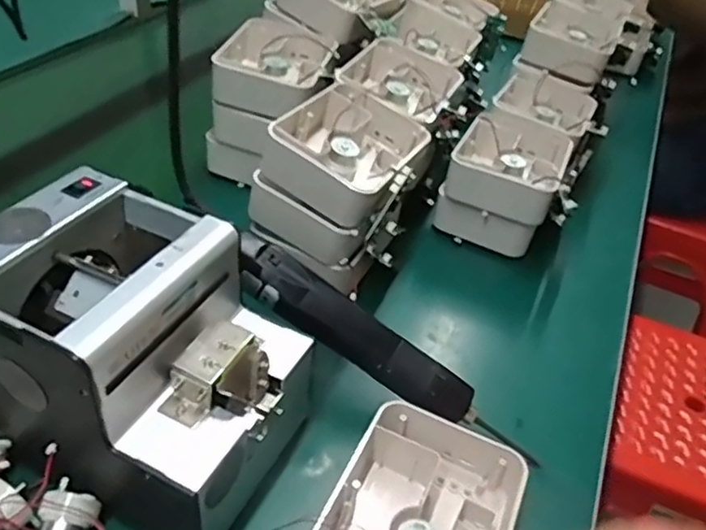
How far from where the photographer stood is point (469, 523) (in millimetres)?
391

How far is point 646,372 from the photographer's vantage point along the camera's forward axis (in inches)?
33.36

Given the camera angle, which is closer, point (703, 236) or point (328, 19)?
point (328, 19)

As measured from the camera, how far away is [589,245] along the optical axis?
2.115 ft

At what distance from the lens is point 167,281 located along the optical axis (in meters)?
0.34

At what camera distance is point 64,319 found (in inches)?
13.79

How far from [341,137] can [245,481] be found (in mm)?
271

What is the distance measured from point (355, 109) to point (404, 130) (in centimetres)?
4.7

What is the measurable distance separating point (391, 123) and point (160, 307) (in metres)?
0.31

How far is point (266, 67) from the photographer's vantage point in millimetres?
604

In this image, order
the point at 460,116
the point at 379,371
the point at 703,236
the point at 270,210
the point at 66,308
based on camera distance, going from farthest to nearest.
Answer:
the point at 703,236
the point at 460,116
the point at 270,210
the point at 379,371
the point at 66,308

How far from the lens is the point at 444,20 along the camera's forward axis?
762 mm

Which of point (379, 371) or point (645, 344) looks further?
point (645, 344)

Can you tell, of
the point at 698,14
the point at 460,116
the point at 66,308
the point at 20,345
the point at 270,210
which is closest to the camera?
the point at 20,345

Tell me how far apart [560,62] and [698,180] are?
0.56 m

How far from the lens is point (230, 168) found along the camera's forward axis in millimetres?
656

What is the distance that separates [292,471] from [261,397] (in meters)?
0.08

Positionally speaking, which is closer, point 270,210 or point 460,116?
point 270,210

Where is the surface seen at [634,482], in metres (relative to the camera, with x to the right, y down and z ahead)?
(0.325, 0.251, 0.734)

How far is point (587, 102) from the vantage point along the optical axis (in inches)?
28.55

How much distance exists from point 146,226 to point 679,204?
1065mm

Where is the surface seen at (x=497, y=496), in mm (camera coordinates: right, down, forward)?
(94, 150, 412)

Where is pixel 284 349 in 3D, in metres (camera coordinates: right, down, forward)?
(-0.042, 0.052, 0.389)
